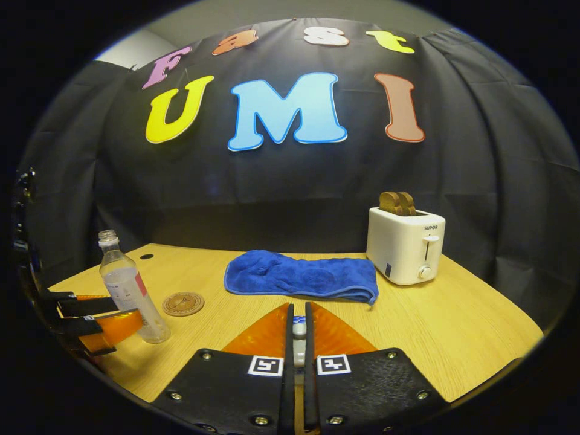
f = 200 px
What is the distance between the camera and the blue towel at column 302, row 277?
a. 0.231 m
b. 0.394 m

b. 0.394 m

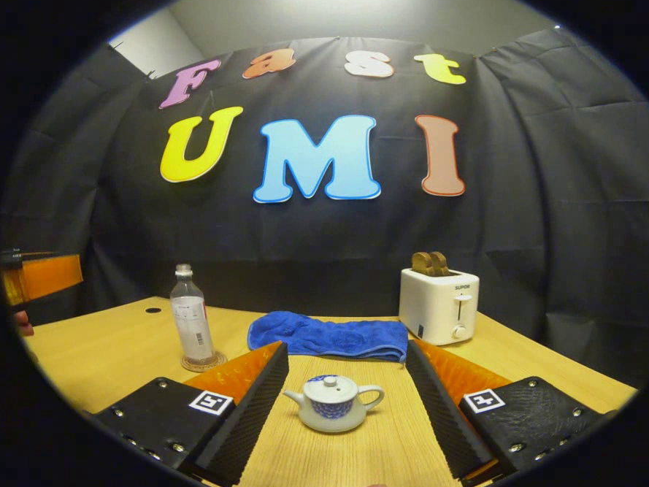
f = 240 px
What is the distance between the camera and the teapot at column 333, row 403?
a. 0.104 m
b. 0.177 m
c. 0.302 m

b. 0.177 m

